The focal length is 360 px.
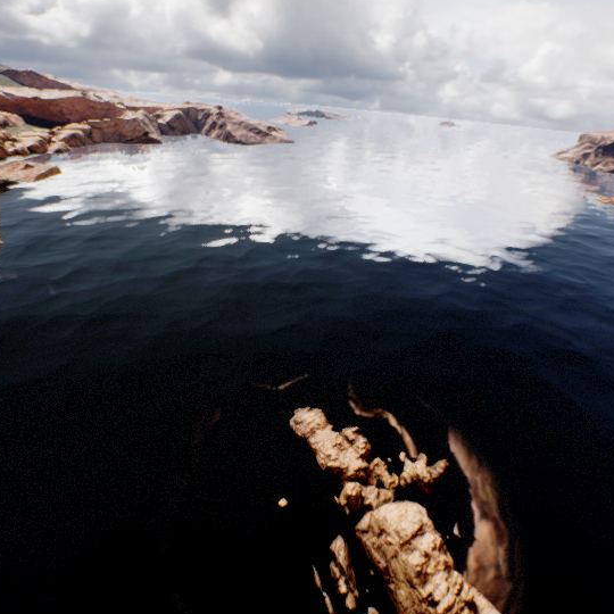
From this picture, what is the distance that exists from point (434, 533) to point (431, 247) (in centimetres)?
4369

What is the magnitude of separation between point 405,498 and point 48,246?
47015 mm

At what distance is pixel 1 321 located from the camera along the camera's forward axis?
30223 millimetres

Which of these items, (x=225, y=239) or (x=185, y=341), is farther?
(x=225, y=239)

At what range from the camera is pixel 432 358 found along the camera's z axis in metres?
31.9

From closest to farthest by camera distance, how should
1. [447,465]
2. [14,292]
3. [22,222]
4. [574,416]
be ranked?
[447,465]
[574,416]
[14,292]
[22,222]

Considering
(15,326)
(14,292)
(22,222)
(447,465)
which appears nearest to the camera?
(447,465)

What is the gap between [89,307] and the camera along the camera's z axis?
109 feet

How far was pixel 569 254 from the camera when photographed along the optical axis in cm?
5746

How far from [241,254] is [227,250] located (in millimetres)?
2037

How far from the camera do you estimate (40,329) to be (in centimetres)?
2992

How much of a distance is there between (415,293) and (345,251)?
12657 millimetres

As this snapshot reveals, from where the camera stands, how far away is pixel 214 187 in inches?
2889

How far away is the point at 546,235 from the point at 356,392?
56235 mm

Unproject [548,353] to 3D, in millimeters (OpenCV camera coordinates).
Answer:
(21860, 4075, 34267)

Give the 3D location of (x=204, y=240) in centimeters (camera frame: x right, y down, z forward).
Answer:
(-1421, -923, 4912)

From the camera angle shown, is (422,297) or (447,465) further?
(422,297)

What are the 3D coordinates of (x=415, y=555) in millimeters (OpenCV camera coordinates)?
(4566, 10462, 16315)

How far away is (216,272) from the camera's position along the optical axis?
4149cm

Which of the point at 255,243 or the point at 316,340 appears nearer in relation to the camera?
the point at 316,340

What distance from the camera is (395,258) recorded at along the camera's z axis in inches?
1956

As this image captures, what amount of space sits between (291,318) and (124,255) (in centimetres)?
2343

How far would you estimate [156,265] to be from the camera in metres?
41.6
